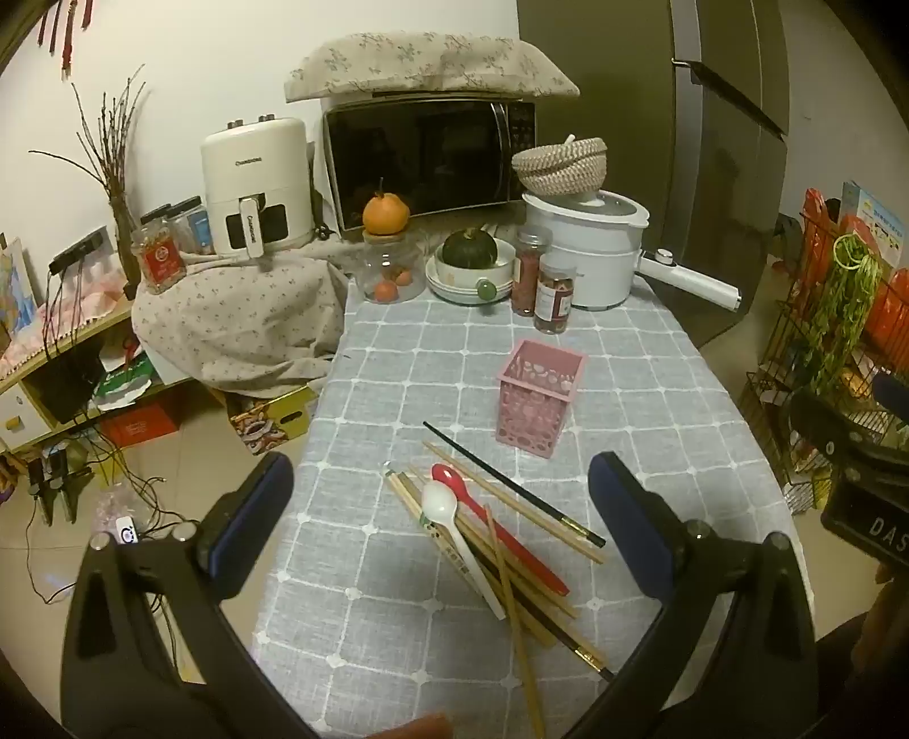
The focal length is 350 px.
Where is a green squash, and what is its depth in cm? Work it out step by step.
Location: (471, 247)
Endpoints: (442, 246), (497, 249)
Size in the image = √((497 - 442)² + (249 - 246)²) = 55 px
Actual size ≈ 9.6 cm
Distance from the camera = focal length · actual size / size in the image = 350 · 9.6 / 55 = 61.1 cm
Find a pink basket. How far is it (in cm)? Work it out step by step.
Location: (541, 376)
Endpoints: (513, 445), (551, 346)
Size in the image = √((551 - 513)² + (445 - 346)²) = 106 px
Actual size ≈ 11.5 cm
Distance from the camera = focal length · actual size / size in the image = 350 · 11.5 / 106 = 38.0 cm
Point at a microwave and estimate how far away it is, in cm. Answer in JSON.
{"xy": [440, 152], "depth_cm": 59.3}
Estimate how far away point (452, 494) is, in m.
0.32
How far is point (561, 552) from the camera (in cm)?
27.1
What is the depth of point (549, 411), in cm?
31.7
